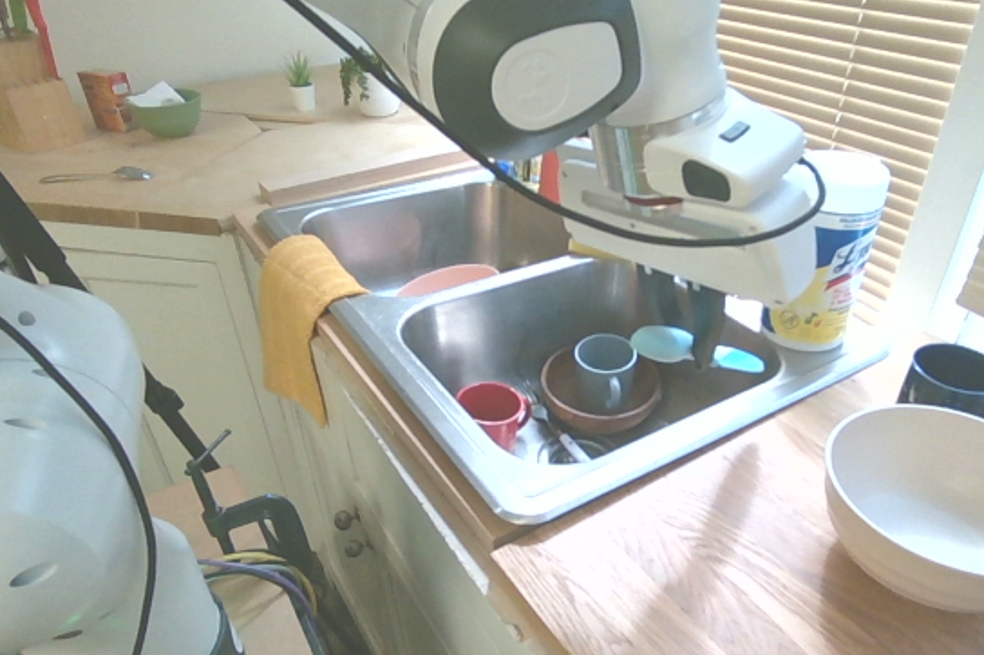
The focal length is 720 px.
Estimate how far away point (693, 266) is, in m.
0.485
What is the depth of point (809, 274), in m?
0.438
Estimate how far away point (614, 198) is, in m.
0.507
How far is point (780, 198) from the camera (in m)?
0.412
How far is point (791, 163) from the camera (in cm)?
40.5
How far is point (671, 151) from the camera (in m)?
0.410
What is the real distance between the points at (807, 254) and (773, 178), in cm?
5.7
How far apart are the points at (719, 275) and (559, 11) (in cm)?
20.1
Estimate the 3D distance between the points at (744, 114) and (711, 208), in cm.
5.7
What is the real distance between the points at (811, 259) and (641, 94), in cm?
14.2
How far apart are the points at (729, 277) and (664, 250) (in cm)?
5.4
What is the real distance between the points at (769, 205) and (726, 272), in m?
0.064
